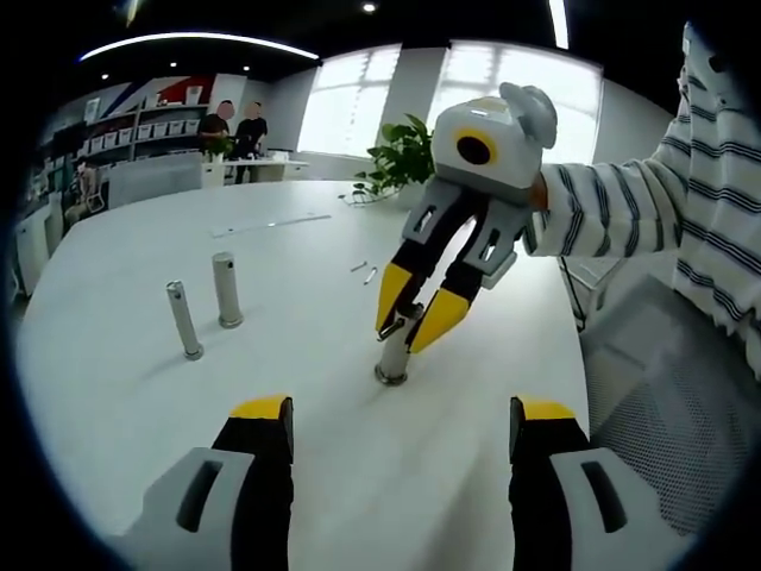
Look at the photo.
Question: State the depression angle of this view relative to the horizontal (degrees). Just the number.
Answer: 27

